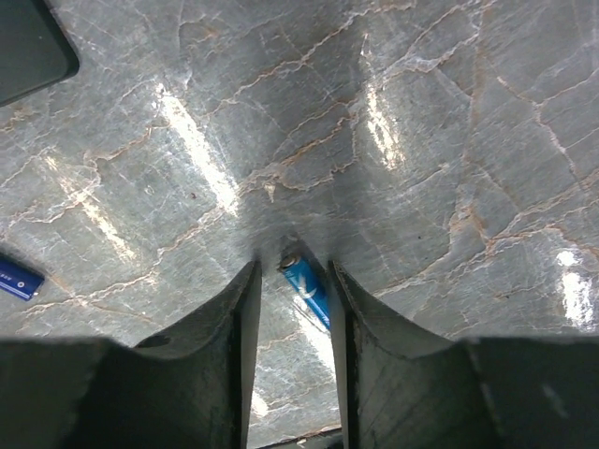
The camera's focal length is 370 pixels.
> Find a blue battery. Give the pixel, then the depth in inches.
<308, 282>, 5.8 inches
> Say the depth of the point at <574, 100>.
In this image, the depth of the point at <574, 100> is roughly 4.6 inches.
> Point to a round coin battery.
There isn't a round coin battery in this view.
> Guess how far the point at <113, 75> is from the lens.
The distance between the lens and the point at <113, 75> is 4.5 inches.
